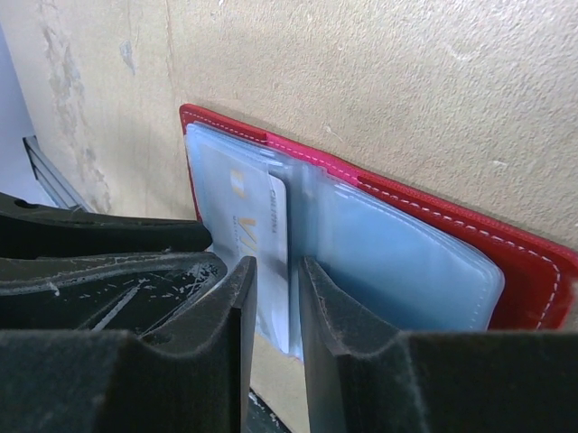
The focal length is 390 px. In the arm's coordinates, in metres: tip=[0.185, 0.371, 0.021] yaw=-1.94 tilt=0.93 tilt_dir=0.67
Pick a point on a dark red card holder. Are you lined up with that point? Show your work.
Dark red card holder: pixel (541, 266)
Going straight down, the gripper lands at: (281, 261)
Offset right in the image: about 0.079 m
Offset up in the image: about 0.034 m
Image right, in the arm's axes = (cos(yaw), sin(yaw)) = (cos(-1.94), sin(-1.94)) = (-0.361, -0.933)
Image up, in the arm's axes = (-sin(yaw), cos(yaw)) = (0.933, -0.361)
Move = offset right * image right + offset up * image up = 0.079 * (-0.361, -0.933) + 0.034 * (0.933, -0.361) = (0.003, -0.086) m
New position = tip + move = (0.185, 0.371) + (0.003, -0.086) = (0.188, 0.285) m
Length of the move = sqrt(0.003^2 + (-0.086)^2) = 0.086 m
Lined up (within 0.02 m)? 0.086 >= 0.02, so no
